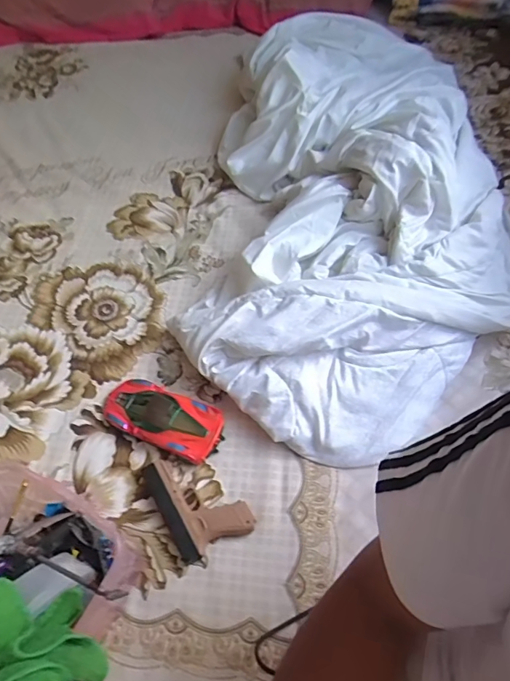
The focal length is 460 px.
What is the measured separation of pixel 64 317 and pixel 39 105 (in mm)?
638

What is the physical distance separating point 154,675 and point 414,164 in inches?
29.56

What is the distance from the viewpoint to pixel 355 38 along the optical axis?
940 millimetres

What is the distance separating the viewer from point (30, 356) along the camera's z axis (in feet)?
2.529

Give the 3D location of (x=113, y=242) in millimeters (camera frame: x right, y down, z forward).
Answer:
(-274, -189, 889)

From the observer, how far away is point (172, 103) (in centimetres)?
118.2

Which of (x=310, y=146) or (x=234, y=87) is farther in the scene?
(x=234, y=87)

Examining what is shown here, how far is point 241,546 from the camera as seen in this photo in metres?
0.593

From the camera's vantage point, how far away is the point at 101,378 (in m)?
0.733

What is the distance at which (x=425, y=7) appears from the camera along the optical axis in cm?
107.6

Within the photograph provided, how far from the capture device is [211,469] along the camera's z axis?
0.647 meters

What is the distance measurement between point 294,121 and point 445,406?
22.50 inches

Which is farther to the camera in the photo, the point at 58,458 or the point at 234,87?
the point at 234,87

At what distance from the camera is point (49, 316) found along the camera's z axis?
32.23 inches

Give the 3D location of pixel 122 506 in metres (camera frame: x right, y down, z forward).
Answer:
(-0.181, 0.227, 0.632)

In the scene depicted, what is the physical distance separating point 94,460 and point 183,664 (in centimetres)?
28.3

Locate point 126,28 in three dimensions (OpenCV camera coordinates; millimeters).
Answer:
(-339, -829, 1220)

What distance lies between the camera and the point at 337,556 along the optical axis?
0.576 m

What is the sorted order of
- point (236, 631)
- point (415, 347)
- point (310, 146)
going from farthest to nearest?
point (310, 146), point (415, 347), point (236, 631)

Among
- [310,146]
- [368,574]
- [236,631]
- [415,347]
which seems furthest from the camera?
[310,146]

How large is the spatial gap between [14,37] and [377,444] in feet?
4.760

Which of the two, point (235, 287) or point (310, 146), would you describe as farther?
point (310, 146)

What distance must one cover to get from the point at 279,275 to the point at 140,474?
1.179ft
